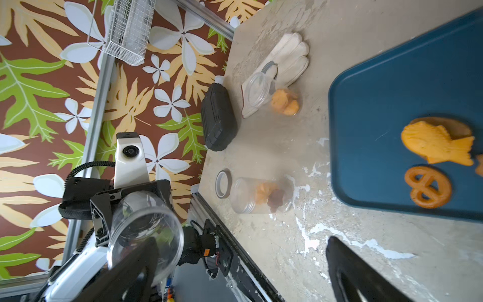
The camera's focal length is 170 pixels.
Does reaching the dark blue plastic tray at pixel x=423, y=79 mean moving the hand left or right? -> right
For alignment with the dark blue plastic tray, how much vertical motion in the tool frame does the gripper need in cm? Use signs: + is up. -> +6.6
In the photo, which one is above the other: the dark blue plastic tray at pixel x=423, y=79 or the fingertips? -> the dark blue plastic tray at pixel x=423, y=79
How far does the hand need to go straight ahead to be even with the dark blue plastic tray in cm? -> 18.3
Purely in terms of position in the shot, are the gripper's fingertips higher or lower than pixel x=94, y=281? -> higher
